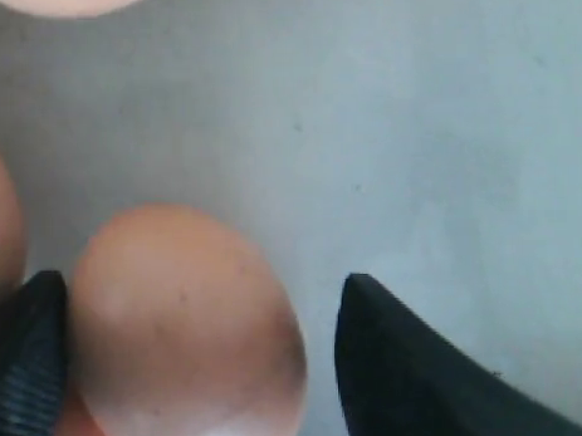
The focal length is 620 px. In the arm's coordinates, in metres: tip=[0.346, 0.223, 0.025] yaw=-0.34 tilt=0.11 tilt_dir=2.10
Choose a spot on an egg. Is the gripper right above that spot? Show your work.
Egg: at (181, 342)
Spot straight below the gripper: (207, 315)
Error right in the image ≈ -0.002 m
Error up in the image ≈ 0.009 m, ignoring height (the point only appears below the landing spot because of the viewpoint)
Image right, in the arm's axes = (cos(yaw), sin(yaw)) = (cos(-0.34), sin(-0.34)) = (0.943, -0.333)
Image up, in the arm's axes = (-sin(yaw), cos(yaw)) = (0.333, 0.943)
Move = error right × image right + error up × image up = -0.002 × (0.943, -0.333) + 0.009 × (0.333, 0.943) = (0.001, 0.009) m
Goal = tip + move = (0.346, 0.223) + (0.001, 0.009) = (0.347, 0.232) m
Distance to move = √(0.001² + 0.009²) = 0.009 m
Lined up (within 0.02 m)? 0.009 < 0.02, so yes
